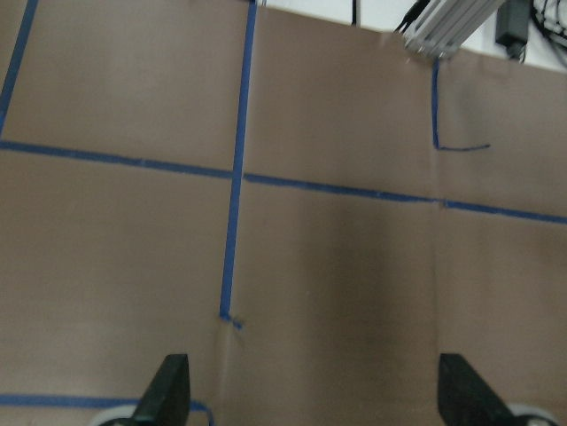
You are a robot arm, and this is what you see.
Estimate, in the real 3D scene, the distance from the spot at pixel [428, 100] to the spot at pixel [56, 122]. [millimetres] Leave out the unit. -> 473
Q: distance between the spot at pixel [159, 145] and the spot at pixel [323, 304]? [millimetres] Leave out the unit. -> 252
Could you check which is nearer to the camera, the spot at pixel [323, 304] or the spot at pixel [428, 100]? -> spot at pixel [323, 304]
